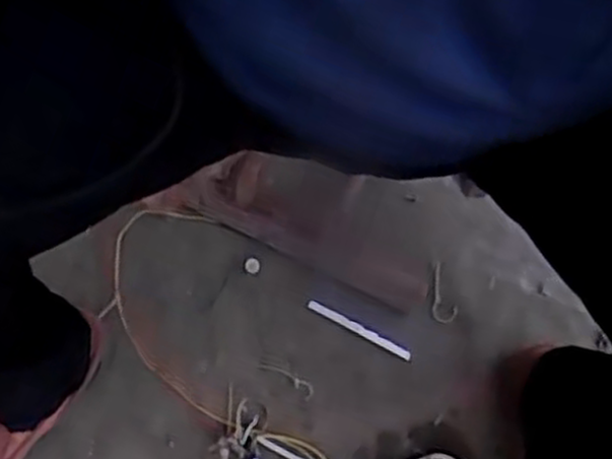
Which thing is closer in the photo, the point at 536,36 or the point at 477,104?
the point at 536,36

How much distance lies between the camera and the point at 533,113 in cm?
33.9

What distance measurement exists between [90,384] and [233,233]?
0.697 ft

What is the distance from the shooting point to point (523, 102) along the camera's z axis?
33.5cm

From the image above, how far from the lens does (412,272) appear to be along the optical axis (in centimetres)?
85.1

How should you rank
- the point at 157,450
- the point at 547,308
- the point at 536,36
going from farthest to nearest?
the point at 547,308 > the point at 157,450 > the point at 536,36

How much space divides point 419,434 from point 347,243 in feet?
0.67

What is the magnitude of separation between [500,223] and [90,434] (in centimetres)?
47.6

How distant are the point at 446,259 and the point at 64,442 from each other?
430mm

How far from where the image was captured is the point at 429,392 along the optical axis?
0.82m

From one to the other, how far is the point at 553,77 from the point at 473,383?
0.55m

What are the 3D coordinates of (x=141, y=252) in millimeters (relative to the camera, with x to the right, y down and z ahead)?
(-174, 24, 845)

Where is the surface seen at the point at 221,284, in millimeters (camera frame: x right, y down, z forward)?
(-88, 58, 833)

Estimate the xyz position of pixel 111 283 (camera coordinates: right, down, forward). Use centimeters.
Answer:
(-20.4, 5.7, 83.4)

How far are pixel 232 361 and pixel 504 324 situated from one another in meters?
0.28

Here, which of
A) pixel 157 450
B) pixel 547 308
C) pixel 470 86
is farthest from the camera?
pixel 547 308

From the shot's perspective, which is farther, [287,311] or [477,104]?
[287,311]

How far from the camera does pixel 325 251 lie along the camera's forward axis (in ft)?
2.76

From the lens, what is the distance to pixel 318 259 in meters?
0.84

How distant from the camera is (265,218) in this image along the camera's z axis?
2.730 feet

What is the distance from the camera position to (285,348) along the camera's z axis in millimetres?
817

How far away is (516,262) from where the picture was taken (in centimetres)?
86.4

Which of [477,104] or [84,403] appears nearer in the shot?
[477,104]
